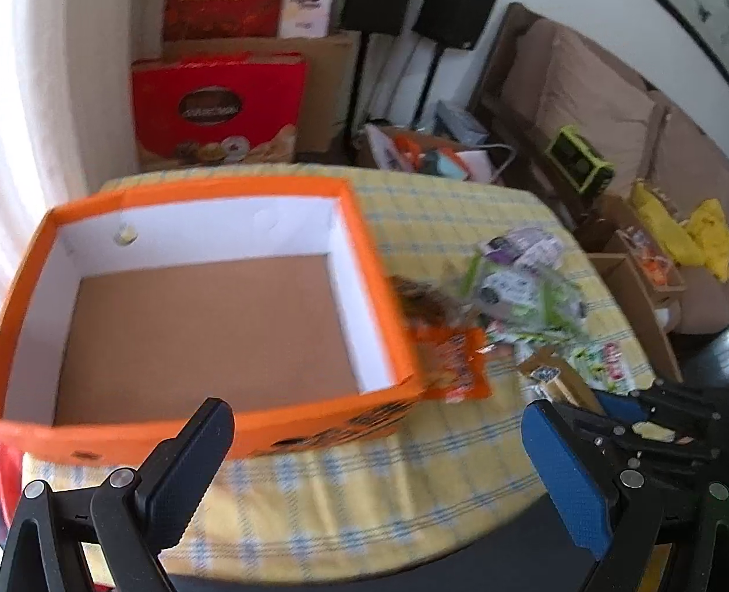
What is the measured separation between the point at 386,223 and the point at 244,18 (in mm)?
509

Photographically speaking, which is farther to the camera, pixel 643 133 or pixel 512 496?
pixel 643 133

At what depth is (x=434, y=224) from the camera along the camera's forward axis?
378 mm

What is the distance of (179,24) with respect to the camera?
0.444 metres

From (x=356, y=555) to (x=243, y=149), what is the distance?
25.53 inches

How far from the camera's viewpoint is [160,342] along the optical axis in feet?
0.746

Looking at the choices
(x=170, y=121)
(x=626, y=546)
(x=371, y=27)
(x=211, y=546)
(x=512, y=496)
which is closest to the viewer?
(x=626, y=546)

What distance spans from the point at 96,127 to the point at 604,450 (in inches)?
21.87

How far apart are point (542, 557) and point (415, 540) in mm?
83

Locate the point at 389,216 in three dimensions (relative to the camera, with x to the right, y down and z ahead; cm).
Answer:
(2.6, -8.3, 37.1)

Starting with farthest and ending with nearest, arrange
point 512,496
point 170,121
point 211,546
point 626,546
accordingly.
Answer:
point 170,121, point 512,496, point 211,546, point 626,546

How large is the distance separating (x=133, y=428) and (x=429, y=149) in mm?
816

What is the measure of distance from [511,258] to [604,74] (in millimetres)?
963

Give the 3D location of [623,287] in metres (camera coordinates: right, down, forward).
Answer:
(0.514, -0.018, 0.580)

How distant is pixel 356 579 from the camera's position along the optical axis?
0.151m

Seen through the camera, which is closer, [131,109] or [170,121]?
[131,109]

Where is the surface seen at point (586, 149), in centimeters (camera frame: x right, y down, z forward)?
(43.5, -29.3, 57.1)

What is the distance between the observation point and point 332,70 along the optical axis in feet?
1.987

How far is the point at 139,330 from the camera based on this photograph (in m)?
0.229

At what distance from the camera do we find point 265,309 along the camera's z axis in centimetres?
26.3

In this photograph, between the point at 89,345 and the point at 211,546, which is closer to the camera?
the point at 211,546

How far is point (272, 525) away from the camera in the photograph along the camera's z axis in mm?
169

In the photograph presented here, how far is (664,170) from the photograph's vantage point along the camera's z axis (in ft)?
3.293
